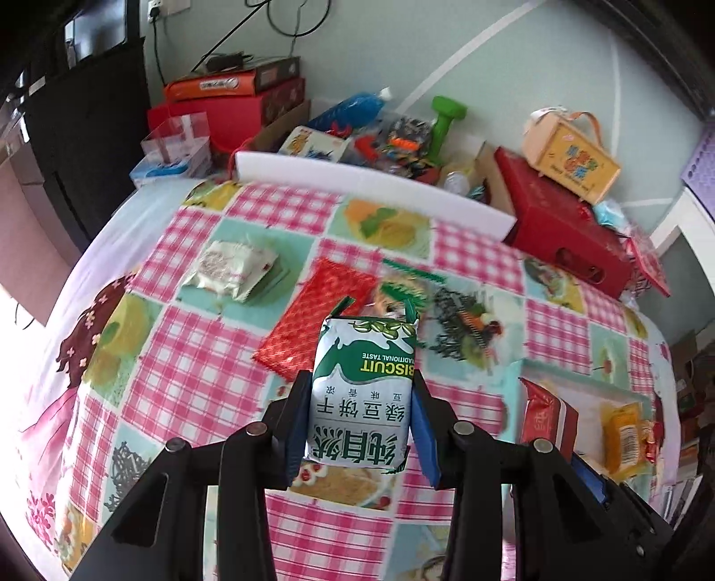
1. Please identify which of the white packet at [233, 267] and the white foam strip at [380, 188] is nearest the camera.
The white packet
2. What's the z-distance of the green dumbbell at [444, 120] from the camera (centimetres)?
44.2 centimetres
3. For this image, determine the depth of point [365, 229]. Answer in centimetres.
30.2 centimetres
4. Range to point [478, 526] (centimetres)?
4.0 centimetres
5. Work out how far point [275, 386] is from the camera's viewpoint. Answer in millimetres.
208 millimetres
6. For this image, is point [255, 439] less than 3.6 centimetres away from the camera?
No
